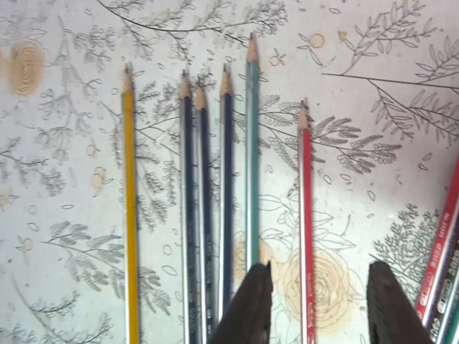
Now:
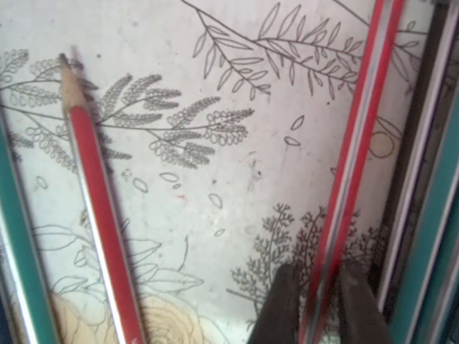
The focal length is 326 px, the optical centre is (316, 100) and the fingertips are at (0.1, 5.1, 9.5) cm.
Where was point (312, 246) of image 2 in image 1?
[428, 233]
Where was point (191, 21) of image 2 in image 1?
[373, 93]
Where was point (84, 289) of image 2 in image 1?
[279, 238]
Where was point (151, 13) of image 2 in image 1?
[352, 86]
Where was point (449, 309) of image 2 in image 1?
out of view
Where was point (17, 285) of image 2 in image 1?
[244, 227]
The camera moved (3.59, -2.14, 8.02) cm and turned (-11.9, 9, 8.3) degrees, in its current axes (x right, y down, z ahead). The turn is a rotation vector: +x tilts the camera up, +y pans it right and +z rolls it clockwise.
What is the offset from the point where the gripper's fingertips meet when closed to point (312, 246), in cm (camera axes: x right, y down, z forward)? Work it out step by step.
In image 1: (428, 233)
Lens distortion: small
Without the rotation = (428, 233) rotated by (11.9, -9, -8.3) degrees = (380, 143)
Shift in y = 143 - 246 = -103 px
Pixels from centre = 143 - 100 = 43 px
Depth = (focal length × move down - pixels from centre × move ahead) / shift = (326 × (-2.14) - 43 × 8.02) / (-103) = (-697.64 - 344.86) / (-103) = -1042.5 / (-103) = 10.1 cm
Right of the camera ≈ -0.1 cm
Down from the camera ≈ 4.2 cm
From the fingertips = (right, down, depth) - fingertips = (-0.1, 4.2, 10.1) - (0.1, 5.1, 9.5) = (-0.2, -0.9, 0.6) cm
Between the fingers? maybe
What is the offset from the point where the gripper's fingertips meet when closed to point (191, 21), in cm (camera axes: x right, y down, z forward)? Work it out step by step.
In image 1: (373, 93)
Lens distortion: small
Without the rotation = (373, 93) rotated by (11.9, -9, -8.3) degrees = (315, 20)
Shift in x = 315 - 191 = 124 px
Pixels from centre = 315 - 316 = -1 px
Depth = (focal length × move right - pixels from centre × move ahead) / shift = (326 × 3.59 - (-1) × 8.02) / 124 = (1170.34 - (-8.02)) / 124 = 1178.36 / 124 = 9.5 cm
Right of the camera ≈ -3.7 cm
Down from the camera ≈ -2.1 cm
From the fingertips = (right, down, depth) - fingertips = (-3.7, -2.1, 9.5) - (0.1, 5.1, 9.5) = (-3.8, -7.2, 0.0) cm
Between the fingers? no
